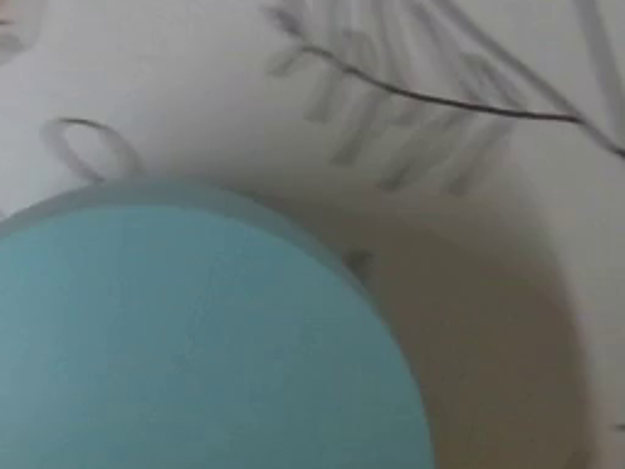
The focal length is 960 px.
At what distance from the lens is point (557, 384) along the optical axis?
9.1 cm

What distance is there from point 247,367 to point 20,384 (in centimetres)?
1.5

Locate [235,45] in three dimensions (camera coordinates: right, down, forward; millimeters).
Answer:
(-7, -16, 82)

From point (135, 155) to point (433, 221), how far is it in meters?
0.027

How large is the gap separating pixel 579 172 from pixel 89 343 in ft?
0.158

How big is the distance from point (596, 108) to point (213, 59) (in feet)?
0.108

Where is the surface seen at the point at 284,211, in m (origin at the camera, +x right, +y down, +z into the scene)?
(-0.003, -0.002, 0.085)

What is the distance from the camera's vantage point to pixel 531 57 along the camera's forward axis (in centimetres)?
8.6

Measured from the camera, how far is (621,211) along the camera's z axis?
89mm

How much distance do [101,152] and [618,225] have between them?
46mm

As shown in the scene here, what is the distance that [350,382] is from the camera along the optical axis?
0.062 m

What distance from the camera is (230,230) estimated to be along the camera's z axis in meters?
0.060

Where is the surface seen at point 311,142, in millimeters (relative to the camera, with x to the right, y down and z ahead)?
(0, -8, 85)

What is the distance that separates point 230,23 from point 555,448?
4.9 centimetres

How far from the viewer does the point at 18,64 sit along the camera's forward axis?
0.080 m

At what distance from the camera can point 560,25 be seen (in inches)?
3.37

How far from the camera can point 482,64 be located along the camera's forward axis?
85mm

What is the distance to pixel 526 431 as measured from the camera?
0.091 metres
